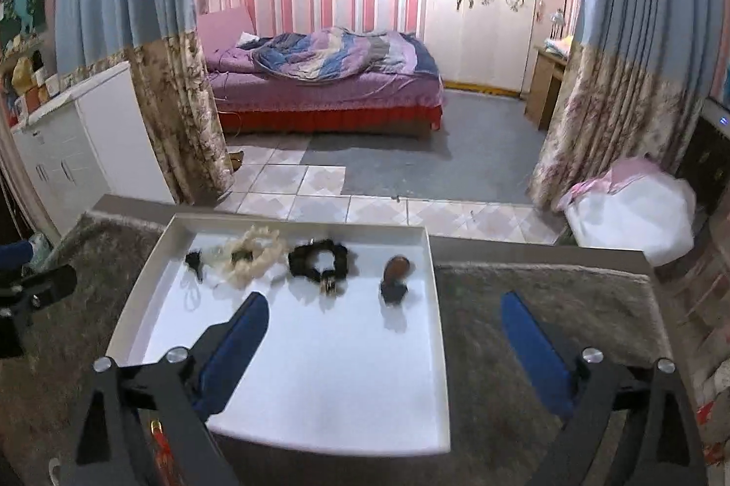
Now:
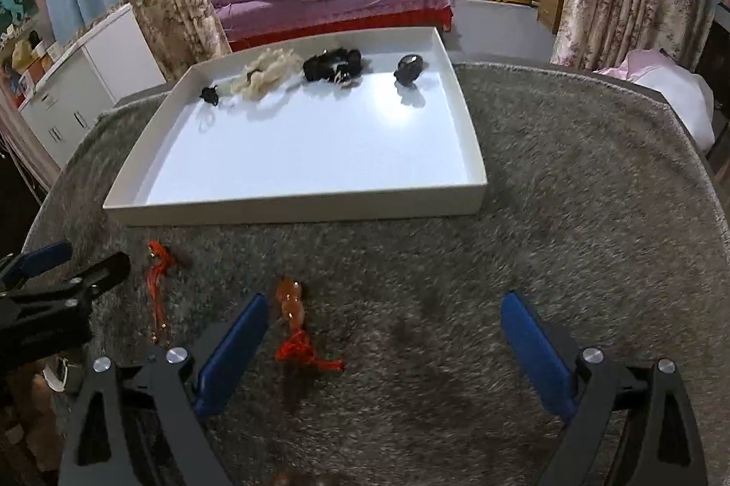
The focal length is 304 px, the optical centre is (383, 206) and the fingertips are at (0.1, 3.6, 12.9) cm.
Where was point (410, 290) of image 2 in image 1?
out of view
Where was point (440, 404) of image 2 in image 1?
out of view
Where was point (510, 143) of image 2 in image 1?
[482, 375]
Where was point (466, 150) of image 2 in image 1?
[438, 403]
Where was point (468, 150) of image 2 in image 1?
[439, 403]
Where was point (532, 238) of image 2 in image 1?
[483, 467]
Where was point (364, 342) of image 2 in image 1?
out of view
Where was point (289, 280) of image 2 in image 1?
out of view
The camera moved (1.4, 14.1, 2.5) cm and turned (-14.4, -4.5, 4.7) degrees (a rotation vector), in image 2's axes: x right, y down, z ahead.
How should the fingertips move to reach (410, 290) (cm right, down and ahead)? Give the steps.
Match in image 1: out of view, so can't triangulate
Estimated depth ≈ 17.6 cm
Right of the camera = (x − centre x) × depth / focal length = (410 − 383) × 17.6 / 304 = 1.6 cm
Down from the camera = (y − centre y) × depth / focal length = (290 − 206) × 17.6 / 304 = 4.9 cm
From the fingertips = (right, down, depth) − fingertips = (1.6, 4.9, 17.6) − (0.1, 3.6, 12.9) = (1.5, 1.3, 4.7) cm
Would closing now pinch that exact spot? no
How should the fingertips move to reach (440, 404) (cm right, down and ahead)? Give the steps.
Match in image 1: out of view, so can't triangulate
Estimated depth ≈ 13.5 cm
Right of the camera ≈ 3.1 cm
Down from the camera ≈ 10.6 cm
From the fingertips = (right, down, depth) − fingertips = (3.1, 10.6, 13.5) − (0.1, 3.6, 12.9) = (3.0, 7.0, 0.6) cm
Would closing now pinch that exact spot? no
